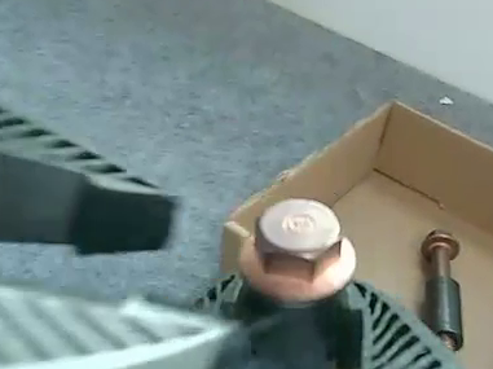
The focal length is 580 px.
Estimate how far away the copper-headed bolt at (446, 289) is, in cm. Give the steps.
True size ≈ 1.7 cm
Edges: (426, 290), (460, 289)
Size in the image = √((460 − 426)² + (290 − 289)²) = 34 px
Distance = focal length × true size ÷ size in the image = 580 × 1.7 ÷ 34 = 29.0 cm
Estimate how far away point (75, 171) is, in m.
0.110
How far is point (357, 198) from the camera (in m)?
0.361
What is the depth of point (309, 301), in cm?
10.9
